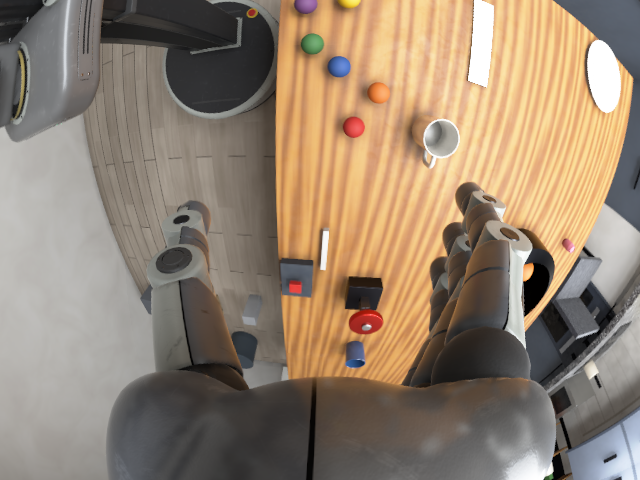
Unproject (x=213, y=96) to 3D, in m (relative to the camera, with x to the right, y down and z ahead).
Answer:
(-0.474, -0.638, 0.908)

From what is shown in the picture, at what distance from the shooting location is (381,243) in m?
0.717

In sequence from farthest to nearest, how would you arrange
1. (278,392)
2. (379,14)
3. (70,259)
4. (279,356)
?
(279,356) → (70,259) → (379,14) → (278,392)

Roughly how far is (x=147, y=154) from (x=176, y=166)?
25.5 cm

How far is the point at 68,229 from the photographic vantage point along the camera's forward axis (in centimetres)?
116.4

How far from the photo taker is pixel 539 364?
1.664 m

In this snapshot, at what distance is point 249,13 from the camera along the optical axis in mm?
690

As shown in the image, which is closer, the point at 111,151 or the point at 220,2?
the point at 220,2

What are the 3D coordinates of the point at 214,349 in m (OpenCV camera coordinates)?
(-0.033, 0.034, 0.068)

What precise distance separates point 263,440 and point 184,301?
7.0cm

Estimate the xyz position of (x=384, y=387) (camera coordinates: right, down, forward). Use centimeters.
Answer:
(1.0, 2.4, 3.4)

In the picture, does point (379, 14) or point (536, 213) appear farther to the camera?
point (536, 213)

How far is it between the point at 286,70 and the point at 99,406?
109.43 inches

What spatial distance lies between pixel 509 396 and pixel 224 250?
184.2 cm

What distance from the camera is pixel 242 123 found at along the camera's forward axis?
1220 mm

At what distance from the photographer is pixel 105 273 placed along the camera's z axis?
5.248ft

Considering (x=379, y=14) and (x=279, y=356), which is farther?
(x=279, y=356)

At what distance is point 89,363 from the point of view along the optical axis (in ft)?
4.136

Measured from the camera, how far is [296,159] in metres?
0.590

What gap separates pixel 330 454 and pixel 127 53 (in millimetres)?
1922

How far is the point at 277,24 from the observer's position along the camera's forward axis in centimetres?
76.6

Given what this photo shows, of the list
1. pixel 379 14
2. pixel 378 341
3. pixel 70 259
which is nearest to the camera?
pixel 379 14

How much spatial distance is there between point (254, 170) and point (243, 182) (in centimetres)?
10.8
